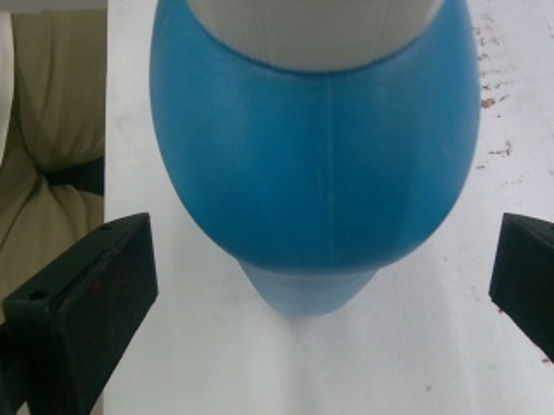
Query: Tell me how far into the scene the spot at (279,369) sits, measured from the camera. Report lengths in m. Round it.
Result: around 0.19 m
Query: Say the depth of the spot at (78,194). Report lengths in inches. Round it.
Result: around 15 in
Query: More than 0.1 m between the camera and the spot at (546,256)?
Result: no
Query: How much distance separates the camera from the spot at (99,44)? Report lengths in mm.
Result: around 399 mm
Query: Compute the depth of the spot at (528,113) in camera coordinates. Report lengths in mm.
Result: around 230 mm
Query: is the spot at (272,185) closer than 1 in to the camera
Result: no
